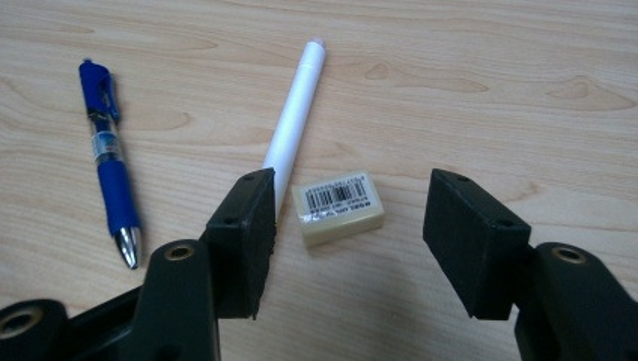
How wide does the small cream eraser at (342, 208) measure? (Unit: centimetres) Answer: 3.1 centimetres
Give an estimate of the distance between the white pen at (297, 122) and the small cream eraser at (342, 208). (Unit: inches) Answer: 2.0 inches
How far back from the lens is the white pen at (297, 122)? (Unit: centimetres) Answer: 15.4 centimetres
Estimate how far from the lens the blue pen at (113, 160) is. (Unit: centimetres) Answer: 14.8 centimetres
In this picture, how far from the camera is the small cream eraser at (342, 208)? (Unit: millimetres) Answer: 123 millimetres
